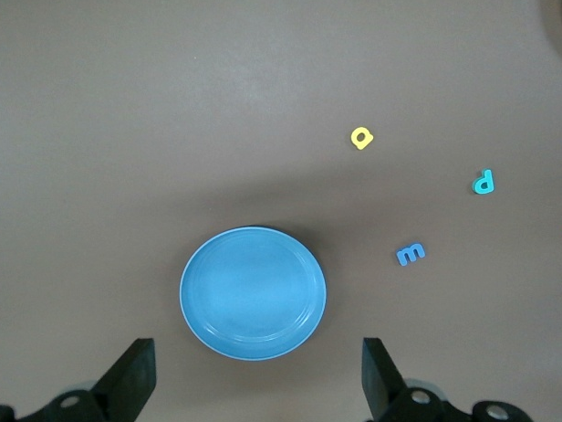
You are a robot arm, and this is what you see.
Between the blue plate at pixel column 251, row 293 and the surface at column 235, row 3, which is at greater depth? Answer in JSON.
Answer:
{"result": "blue plate at pixel column 251, row 293"}
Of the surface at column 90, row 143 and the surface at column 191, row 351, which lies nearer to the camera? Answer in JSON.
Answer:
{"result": "surface at column 90, row 143"}
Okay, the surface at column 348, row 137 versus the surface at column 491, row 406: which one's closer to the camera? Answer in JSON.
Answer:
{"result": "surface at column 491, row 406"}
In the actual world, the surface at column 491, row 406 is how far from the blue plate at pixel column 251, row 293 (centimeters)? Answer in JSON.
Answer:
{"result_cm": 41.6}
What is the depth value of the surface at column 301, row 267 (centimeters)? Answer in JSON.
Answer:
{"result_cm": 48.8}
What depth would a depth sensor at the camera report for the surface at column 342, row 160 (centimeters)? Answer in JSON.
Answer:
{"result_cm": 46.3}
